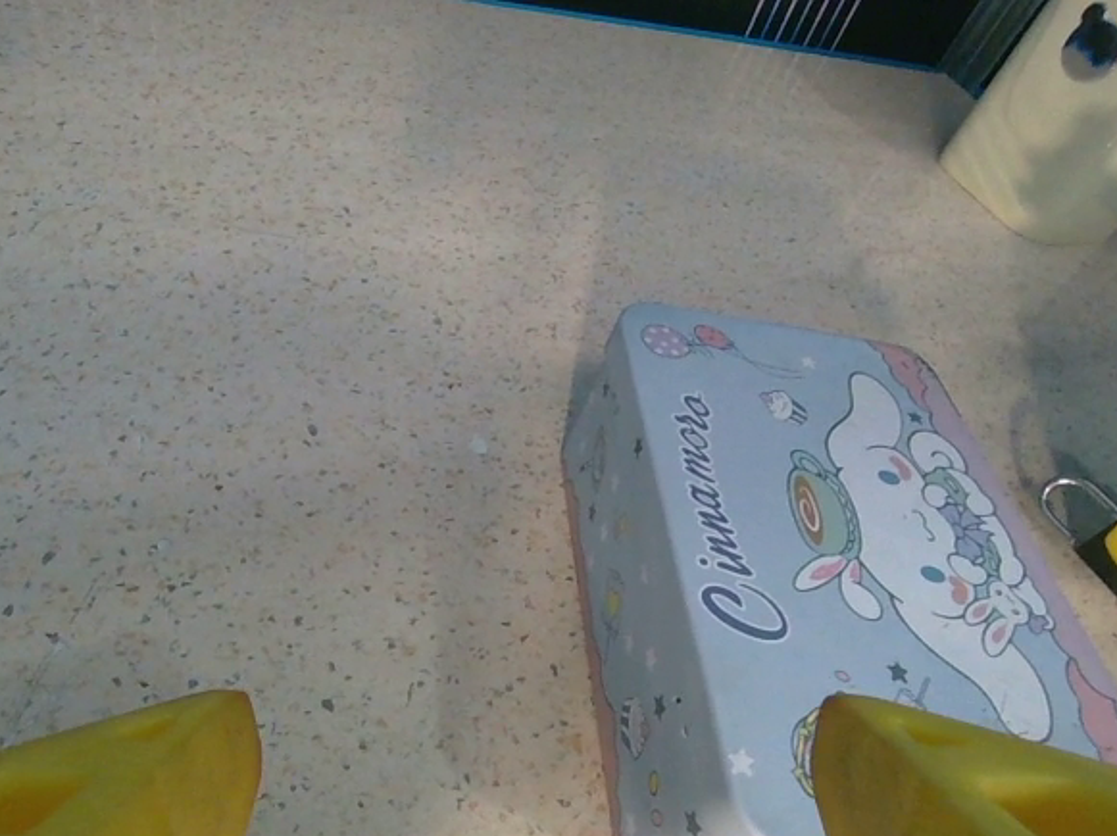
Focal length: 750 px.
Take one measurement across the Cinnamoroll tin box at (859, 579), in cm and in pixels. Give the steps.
Physical span: about 14.3 cm
Opposite edges: (586, 617), (1041, 555)
Apparent span = sqrt((1041 - 586)^2 + (617 - 555)^2) = 459 px
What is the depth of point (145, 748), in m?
0.074
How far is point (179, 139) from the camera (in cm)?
36.8
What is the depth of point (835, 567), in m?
0.206
